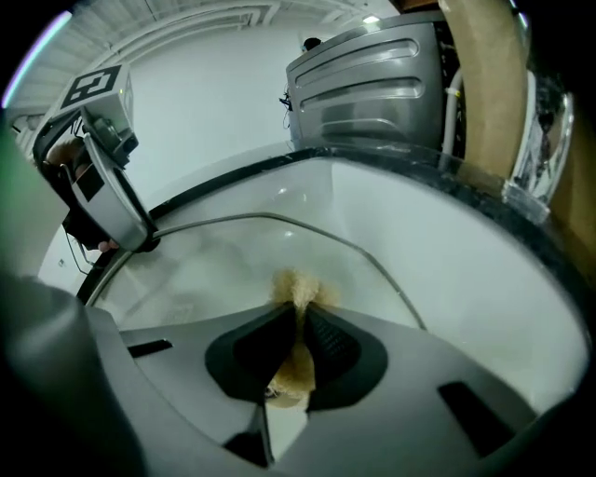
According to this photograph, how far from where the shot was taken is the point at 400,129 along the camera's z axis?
235 mm

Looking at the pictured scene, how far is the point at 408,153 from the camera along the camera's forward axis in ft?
0.354

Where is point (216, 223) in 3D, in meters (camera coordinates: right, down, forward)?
(-0.104, -0.017, 0.160)

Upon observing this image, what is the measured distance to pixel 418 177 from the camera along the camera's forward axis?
82 mm

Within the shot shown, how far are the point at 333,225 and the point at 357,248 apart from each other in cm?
4.7

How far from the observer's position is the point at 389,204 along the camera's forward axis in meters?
0.124

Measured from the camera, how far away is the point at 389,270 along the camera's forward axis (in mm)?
141

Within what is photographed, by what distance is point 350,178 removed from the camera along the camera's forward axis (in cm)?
16.3

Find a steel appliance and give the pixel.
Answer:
[373,84]

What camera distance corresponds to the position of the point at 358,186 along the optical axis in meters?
0.156

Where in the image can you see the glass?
(216,262)

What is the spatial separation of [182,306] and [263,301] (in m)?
0.099

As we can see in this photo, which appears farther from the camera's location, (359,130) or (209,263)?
(359,130)

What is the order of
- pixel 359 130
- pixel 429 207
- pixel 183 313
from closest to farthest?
pixel 429 207
pixel 183 313
pixel 359 130

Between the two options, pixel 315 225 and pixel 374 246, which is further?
pixel 315 225

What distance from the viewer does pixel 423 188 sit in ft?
0.295

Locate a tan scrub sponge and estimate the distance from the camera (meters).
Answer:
(298, 290), 0.112 meters

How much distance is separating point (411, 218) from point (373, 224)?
45 millimetres

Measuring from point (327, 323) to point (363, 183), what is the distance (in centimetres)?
14.4

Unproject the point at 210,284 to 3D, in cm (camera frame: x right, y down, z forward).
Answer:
(-10.8, 5.8, 14.9)
